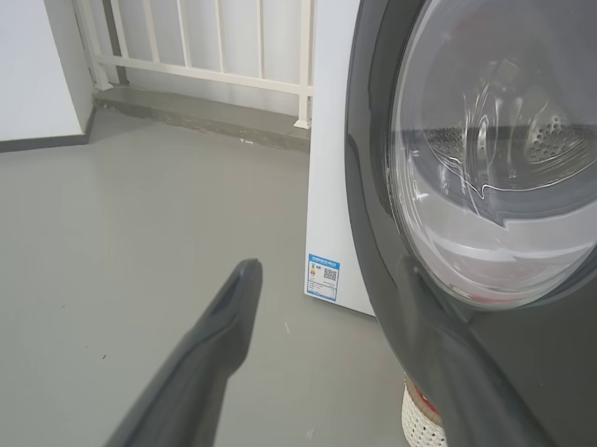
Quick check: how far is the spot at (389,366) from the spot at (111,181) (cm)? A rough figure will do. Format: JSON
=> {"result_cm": 113}
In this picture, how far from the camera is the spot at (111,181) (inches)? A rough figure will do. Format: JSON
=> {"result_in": 50}
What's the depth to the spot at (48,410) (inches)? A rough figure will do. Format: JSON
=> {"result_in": 23}
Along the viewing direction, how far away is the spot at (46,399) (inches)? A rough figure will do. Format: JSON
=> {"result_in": 23}
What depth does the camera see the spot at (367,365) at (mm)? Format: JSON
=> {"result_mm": 641}
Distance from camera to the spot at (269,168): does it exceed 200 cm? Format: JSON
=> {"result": false}
